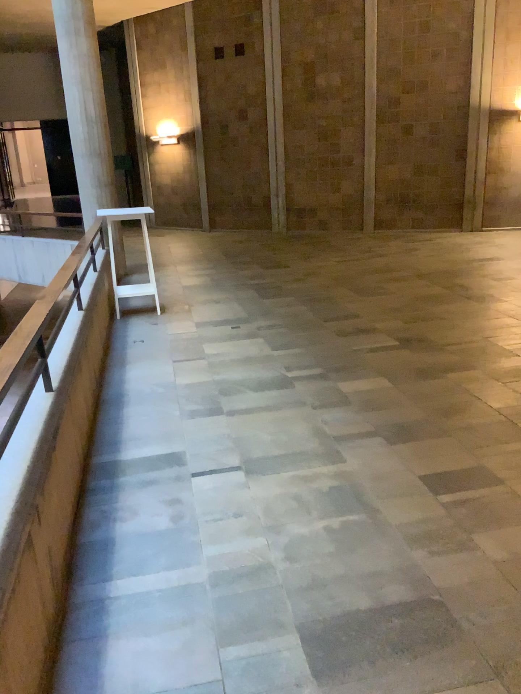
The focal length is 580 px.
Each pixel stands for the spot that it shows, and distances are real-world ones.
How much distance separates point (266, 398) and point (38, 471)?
205cm

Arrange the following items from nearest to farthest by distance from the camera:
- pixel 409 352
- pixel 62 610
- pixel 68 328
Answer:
pixel 62 610 < pixel 68 328 < pixel 409 352

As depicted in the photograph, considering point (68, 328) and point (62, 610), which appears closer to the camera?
point (62, 610)

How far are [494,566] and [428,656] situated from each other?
589 millimetres

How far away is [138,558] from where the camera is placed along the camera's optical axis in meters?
2.61

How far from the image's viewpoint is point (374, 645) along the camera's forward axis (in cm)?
210

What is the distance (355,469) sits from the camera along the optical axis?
325 cm

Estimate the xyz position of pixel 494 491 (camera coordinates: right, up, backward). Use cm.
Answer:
(121, -78, -299)

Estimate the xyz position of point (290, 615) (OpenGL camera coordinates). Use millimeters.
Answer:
(121, -1077, -2254)

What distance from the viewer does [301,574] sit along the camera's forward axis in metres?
2.47

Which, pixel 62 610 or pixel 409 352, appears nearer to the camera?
pixel 62 610

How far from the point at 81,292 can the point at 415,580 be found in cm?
363

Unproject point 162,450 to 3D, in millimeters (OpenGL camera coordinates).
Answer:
(-598, -686, -3582)

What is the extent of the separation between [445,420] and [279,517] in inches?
58.1

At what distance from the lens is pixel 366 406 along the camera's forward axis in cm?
401

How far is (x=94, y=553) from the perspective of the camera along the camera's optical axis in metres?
2.65

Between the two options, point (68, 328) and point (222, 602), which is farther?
point (68, 328)

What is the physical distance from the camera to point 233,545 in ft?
8.79

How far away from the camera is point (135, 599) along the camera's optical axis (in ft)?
7.78

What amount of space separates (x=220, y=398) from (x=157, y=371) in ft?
2.62

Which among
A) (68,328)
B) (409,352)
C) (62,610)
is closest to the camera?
(62,610)

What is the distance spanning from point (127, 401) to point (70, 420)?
3.89 feet

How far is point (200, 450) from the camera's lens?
3.56m
